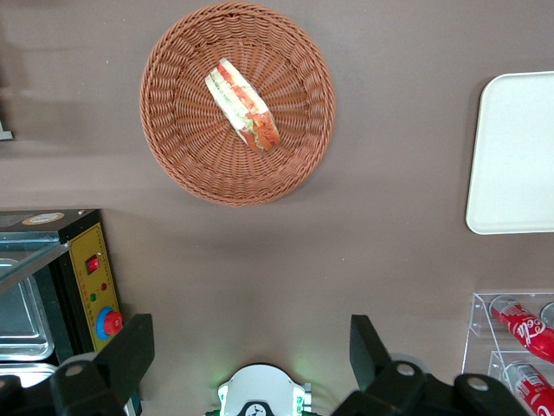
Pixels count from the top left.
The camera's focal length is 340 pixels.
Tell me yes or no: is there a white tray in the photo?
Yes, there is.

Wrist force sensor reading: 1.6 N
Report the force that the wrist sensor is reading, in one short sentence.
The wrist force sensor reads 1.6 N.

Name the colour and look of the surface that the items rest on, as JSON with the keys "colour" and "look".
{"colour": "grey-brown", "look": "plain and smooth"}

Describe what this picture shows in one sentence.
Seen from above, a sandwich lies in a round woven basket on a grey-brown surface, with a white tray and red bottles in a clear holder to the right, a black and yellow appliance to the left, and black gripper parts at the bottom.

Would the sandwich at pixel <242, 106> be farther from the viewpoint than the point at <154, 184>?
no

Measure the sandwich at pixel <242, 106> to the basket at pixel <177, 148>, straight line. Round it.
The distance is about 17 cm.

